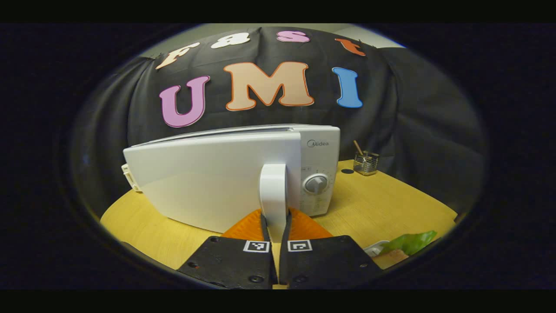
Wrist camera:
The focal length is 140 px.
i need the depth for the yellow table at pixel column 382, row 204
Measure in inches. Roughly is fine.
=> about 11 in
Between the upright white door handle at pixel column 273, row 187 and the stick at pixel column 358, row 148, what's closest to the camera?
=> the upright white door handle
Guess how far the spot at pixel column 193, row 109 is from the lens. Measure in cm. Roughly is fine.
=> about 48 cm
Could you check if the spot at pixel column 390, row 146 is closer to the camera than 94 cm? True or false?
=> true
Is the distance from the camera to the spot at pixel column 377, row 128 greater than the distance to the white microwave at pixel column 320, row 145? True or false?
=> true
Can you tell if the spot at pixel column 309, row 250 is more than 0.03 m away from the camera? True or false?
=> true
